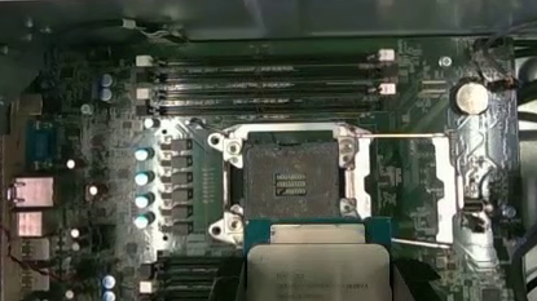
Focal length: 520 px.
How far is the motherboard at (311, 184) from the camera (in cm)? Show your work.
Physical span ≈ 30.4 cm
Opposite edges: (10, 183), (519, 185)
Apparent span = √((519 - 10)² + (185 - 183)²) = 509 px
Distance = focal length · physical span / apparent span = 520 · 30.4 / 509 = 31.1 cm
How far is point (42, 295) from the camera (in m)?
0.309
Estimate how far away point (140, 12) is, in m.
0.265
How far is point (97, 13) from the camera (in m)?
0.260
